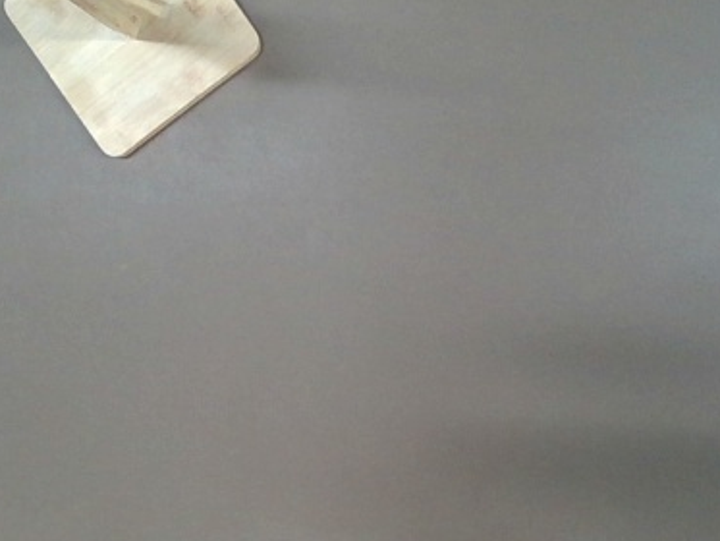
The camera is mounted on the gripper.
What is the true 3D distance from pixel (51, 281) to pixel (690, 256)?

About 539mm.

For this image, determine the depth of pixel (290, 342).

Looks like 638mm.

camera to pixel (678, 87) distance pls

Maybe 611mm.

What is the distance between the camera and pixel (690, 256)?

Estimated at 617mm.

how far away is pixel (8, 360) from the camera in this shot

The depth is 653mm.

